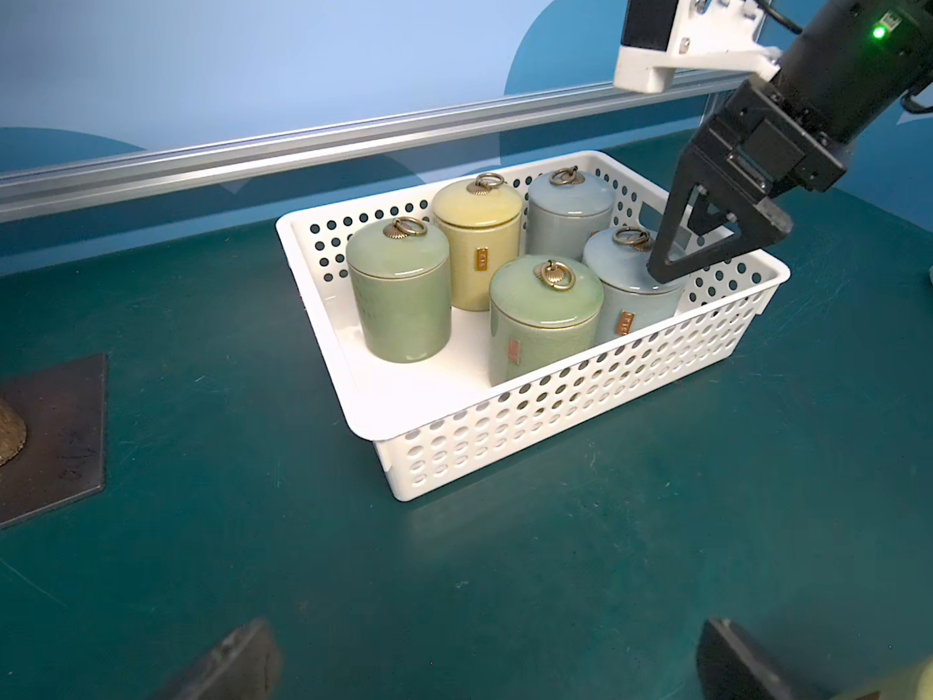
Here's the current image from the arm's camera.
If the pale blue back canister at 570,215 tows the green back canister at 399,300 behind it, which way is the pair heading in the image, right or left?
Right
Suppose each object is pasted where the other one was. Is the green back canister at 399,300 now to the left or right of the pale blue back canister at 570,215?
Right
